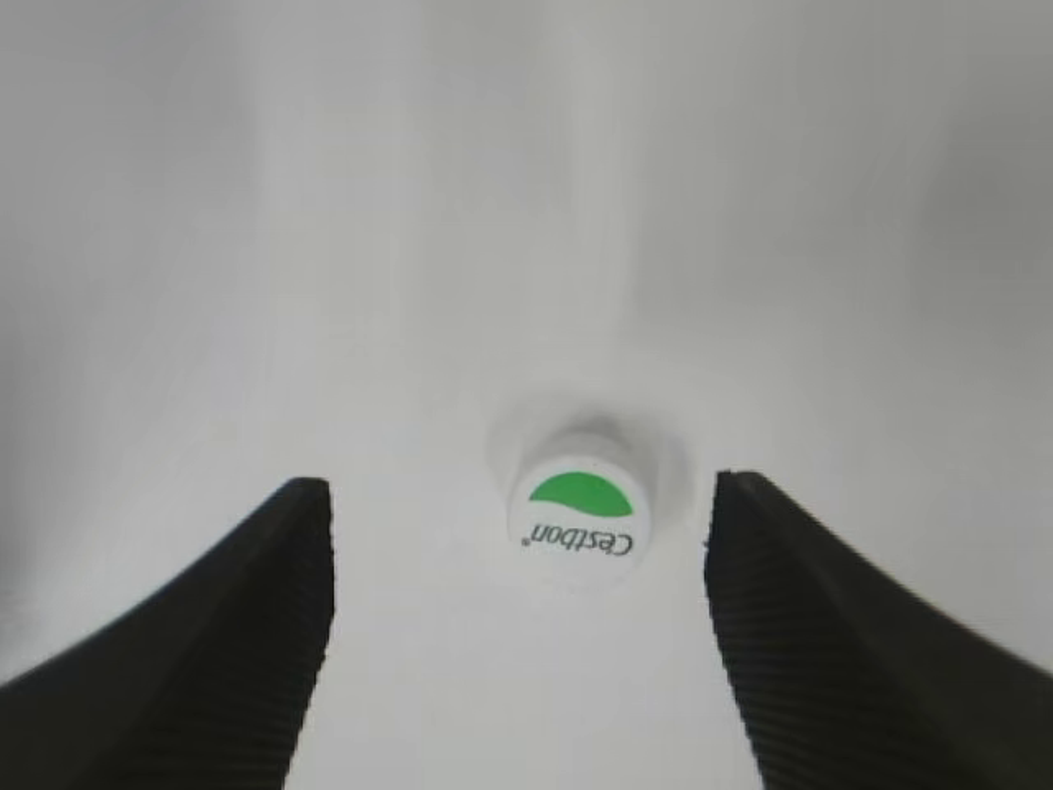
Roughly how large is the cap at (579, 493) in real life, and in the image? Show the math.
Physical size ≈ 3.2 cm
Edges: (579, 433), (579, 588)
Size in the image = 588 − 433 = 155 px
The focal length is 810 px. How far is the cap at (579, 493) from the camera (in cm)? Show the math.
Depth = focal length × physical size ÷ size in the image = 810 × 3.2 ÷ 155 = 16.7 cm
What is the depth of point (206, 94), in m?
0.161
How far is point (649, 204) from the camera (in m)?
0.155
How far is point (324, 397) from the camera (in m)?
0.174
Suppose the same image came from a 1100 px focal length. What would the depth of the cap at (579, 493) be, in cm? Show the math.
Depth = focal length × physical size ÷ size in the image = 1100 × 3.2 ÷ 155 = 22.7 cm
